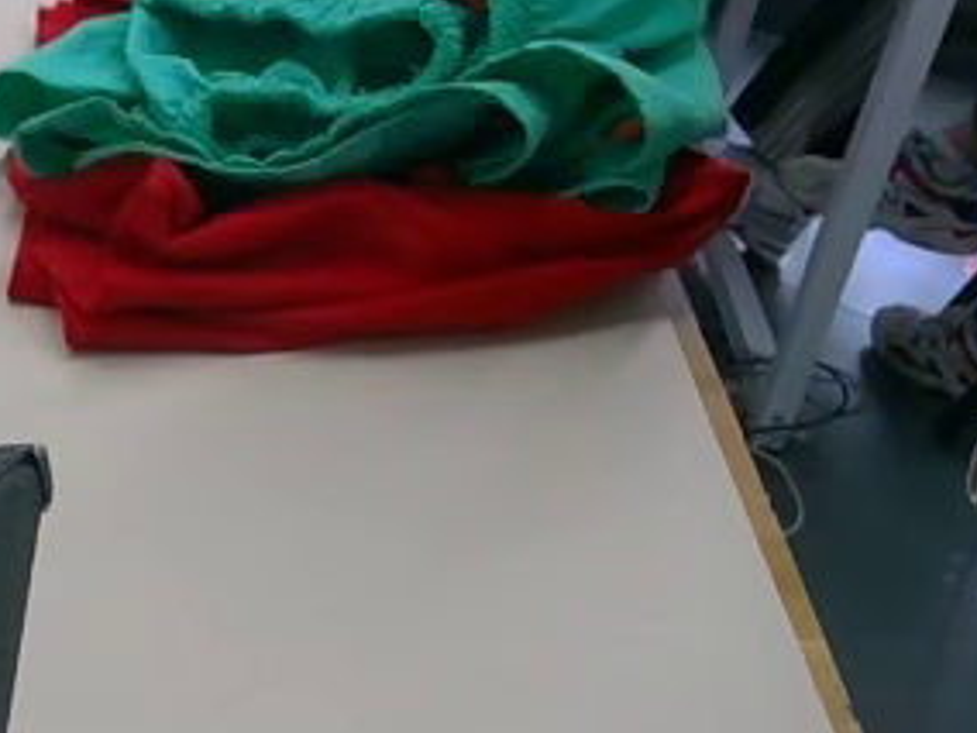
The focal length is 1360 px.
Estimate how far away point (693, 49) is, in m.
0.440
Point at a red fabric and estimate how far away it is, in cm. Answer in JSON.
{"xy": [139, 266], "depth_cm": 34.9}
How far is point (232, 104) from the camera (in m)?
0.375
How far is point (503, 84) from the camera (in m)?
0.376
